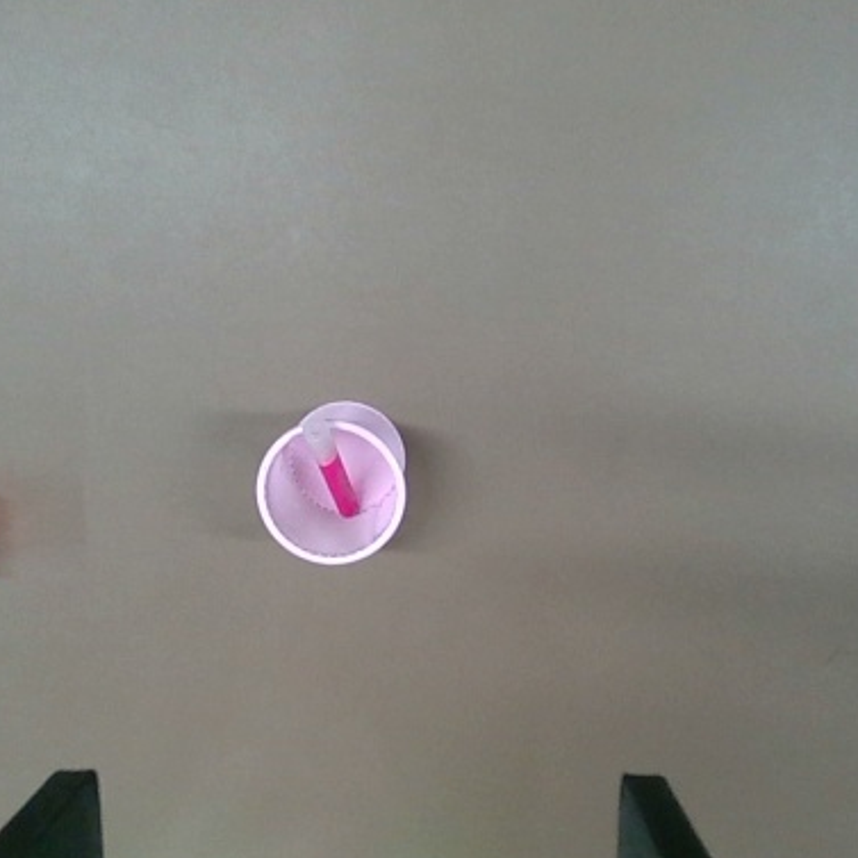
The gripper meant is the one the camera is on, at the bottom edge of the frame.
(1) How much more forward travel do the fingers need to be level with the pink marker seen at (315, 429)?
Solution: 38.3 centimeters in the pointing direction.
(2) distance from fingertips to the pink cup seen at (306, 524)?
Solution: The pink cup seen at (306, 524) is 42.8 centimeters away.
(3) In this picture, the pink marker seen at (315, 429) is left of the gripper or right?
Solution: I'd say left.
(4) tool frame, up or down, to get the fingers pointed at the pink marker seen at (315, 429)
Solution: For pointing at the pink marker seen at (315, 429), the required vertical shift in the gripper frame is up.
